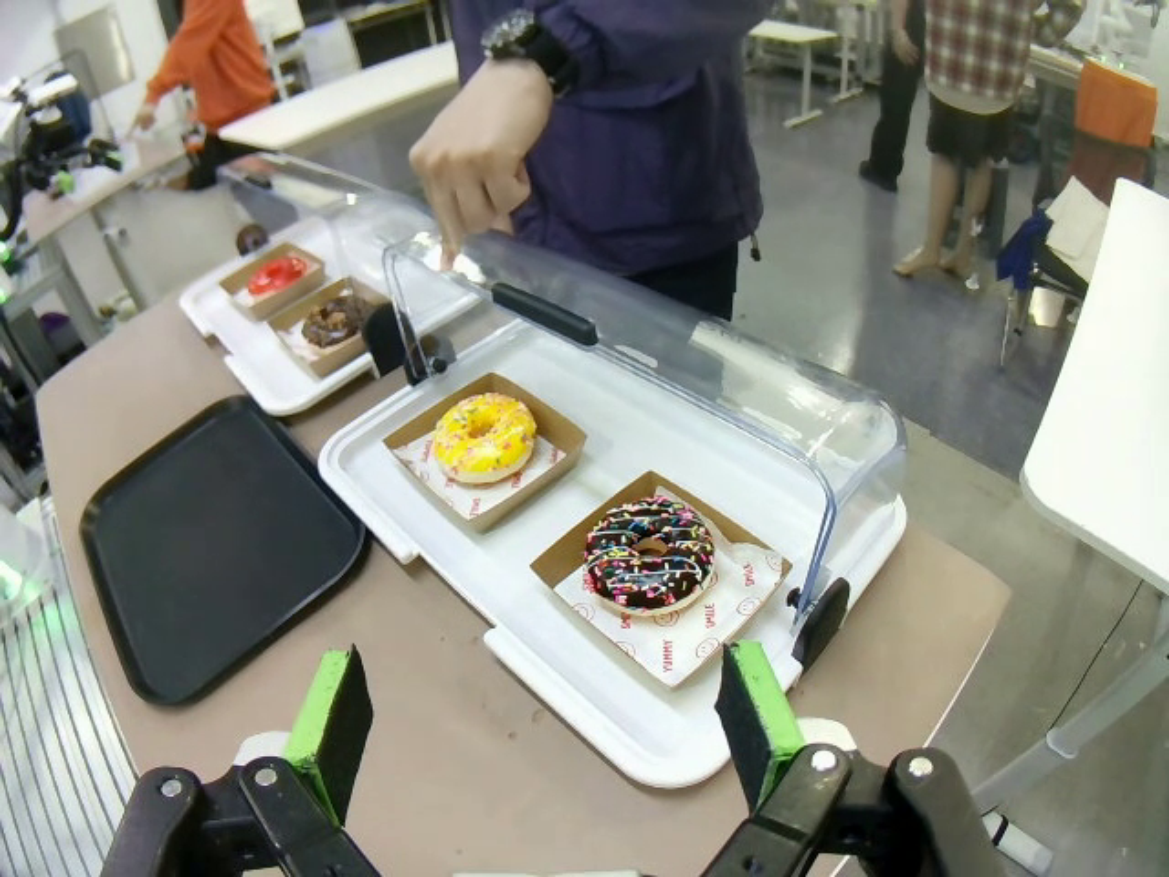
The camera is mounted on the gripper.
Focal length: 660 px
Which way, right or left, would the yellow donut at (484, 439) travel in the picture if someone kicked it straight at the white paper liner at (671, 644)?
Right
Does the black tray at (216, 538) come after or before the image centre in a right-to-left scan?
After
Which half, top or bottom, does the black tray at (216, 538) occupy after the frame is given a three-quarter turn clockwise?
Bottom
